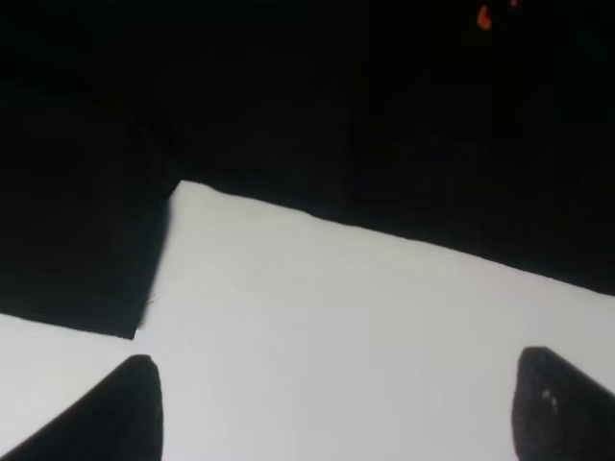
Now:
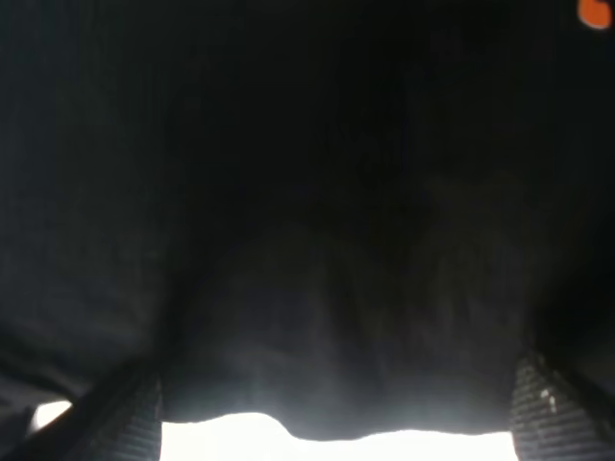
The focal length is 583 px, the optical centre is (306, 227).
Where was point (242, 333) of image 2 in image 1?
[303, 154]
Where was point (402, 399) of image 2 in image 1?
[381, 209]
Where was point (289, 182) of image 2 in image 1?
[346, 70]
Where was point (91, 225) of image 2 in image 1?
[241, 77]
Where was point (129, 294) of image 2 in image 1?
[249, 120]
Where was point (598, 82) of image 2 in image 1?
[496, 43]
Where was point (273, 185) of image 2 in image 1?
[338, 71]
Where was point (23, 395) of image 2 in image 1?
[171, 173]
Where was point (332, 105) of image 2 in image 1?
[375, 34]
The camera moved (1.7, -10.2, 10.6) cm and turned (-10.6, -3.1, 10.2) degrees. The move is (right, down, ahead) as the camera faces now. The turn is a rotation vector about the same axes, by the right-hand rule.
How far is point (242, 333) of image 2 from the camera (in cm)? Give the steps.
Same point in image 1: (303, 154)
Lens distortion: small
Corrected for the turn = (303, 154) rotated by (10.6, 3.1, -10.2) degrees = (312, 40)
Shift in y = 40 - 333 = -293 px
Pixels from centre = 40 - 227 = -187 px
Depth = (focal length * move down - pixels from centre * move ahead) / shift = (583 * (-10.2) - (-187) * 10.6) / (-293) = (-5946.6 - (-1982.2)) / (-293) = -3964.4 / (-293) = 13.5 cm
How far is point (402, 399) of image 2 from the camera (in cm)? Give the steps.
Same point in image 1: (381, 209)
Lens distortion: small
Corrected for the turn = (381, 209) rotated by (10.6, 3.1, -10.2) degrees = (401, 83)
Shift in y = 83 - 399 = -316 px
Pixels from centre = 83 - 227 = -144 px
Depth = (focal length * move down - pixels from centre * move ahead) / shift = (583 * (-10.2) - (-144) * 10.6) / (-316) = (-5946.6 - (-1526.4)) / (-316) = -4420.2 / (-316) = 14.0 cm
